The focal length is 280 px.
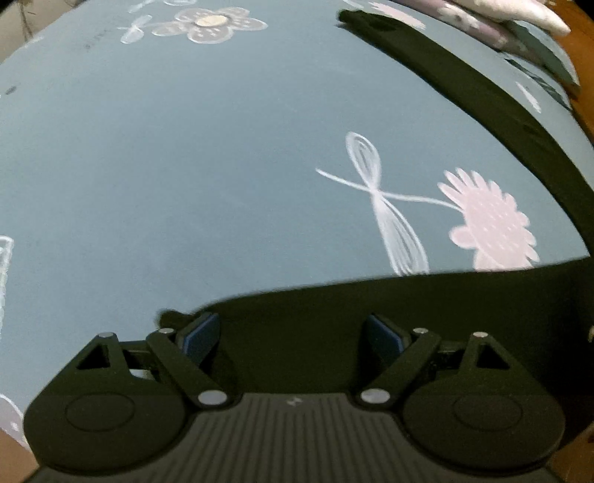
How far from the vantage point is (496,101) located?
353 mm

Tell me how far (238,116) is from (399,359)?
0.738 feet

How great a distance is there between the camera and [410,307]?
0.525 feet

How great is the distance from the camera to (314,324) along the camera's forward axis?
14.8 centimetres

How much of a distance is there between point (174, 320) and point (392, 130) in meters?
0.254

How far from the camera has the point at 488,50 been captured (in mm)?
566

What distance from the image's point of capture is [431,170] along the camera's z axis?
0.238m

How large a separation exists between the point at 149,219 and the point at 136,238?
0.056 ft

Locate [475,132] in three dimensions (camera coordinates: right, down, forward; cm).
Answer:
(24.0, -15.7, 29.2)

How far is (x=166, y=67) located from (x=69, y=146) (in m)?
0.145

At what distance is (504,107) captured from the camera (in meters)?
0.352

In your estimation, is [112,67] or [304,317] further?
[112,67]

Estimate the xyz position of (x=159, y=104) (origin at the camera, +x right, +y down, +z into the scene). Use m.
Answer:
(-0.133, -0.139, 0.217)

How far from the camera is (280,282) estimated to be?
0.559 feet

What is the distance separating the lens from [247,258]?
0.568ft

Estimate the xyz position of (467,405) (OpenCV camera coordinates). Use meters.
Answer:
(0.042, 0.038, 0.050)

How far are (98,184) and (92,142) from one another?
0.055 meters

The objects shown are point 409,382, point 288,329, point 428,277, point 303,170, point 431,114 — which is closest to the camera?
point 409,382

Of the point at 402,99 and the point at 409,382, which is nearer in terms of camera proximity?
the point at 409,382

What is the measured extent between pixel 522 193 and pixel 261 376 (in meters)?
0.363

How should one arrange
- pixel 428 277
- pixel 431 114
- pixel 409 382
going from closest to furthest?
1. pixel 409 382
2. pixel 428 277
3. pixel 431 114

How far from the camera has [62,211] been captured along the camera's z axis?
16.0 centimetres

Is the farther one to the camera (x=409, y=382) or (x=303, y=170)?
(x=303, y=170)
